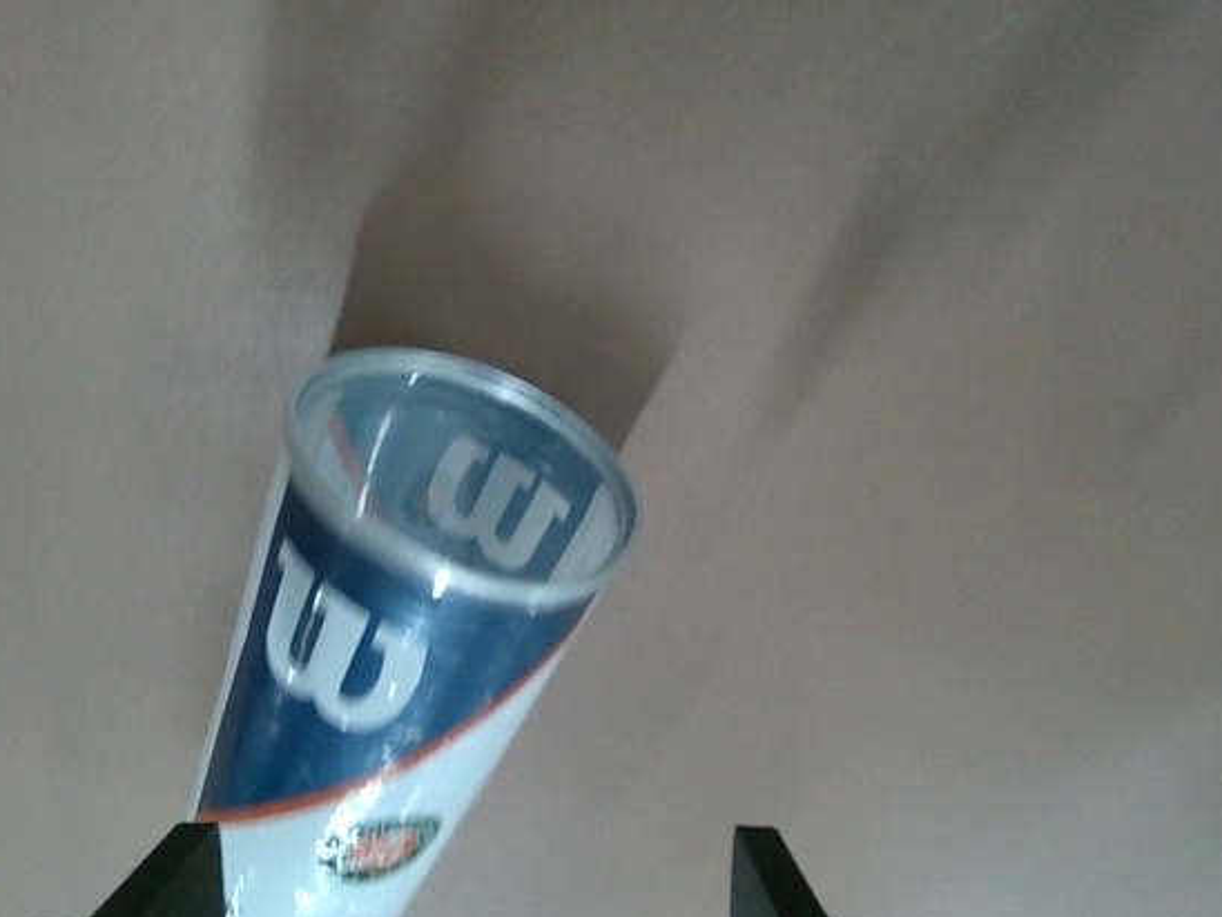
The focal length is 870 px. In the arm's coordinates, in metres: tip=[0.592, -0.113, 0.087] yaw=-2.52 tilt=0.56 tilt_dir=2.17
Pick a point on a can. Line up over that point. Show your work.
Can: at (451, 518)
Going straight down, the gripper lands at: (483, 753)
Gap right in the picture ~ -0.011 m
Gap up in the picture ~ 0.018 m
Picture right, in the arm's axes = (cos(yaw), sin(yaw)) = (cos(-2.52), sin(-2.52)) = (-0.813, -0.582)
Picture up, in the arm's axes = (-sin(yaw), cos(yaw)) = (0.582, -0.813)
Move = gap right * picture right + gap up * picture up = -0.011 * (-0.813, -0.582) + 0.018 * (0.582, -0.813) = (0.019, -0.008) m
New position = tip + move = (0.592, -0.113) + (0.019, -0.008) = (0.611, -0.121) m
Length of the move = sqrt(0.019**2 + (-0.008)**2) = 0.021 m
Lined up before moving (within 0.02 m)? 0.021 >= 0.02, so no
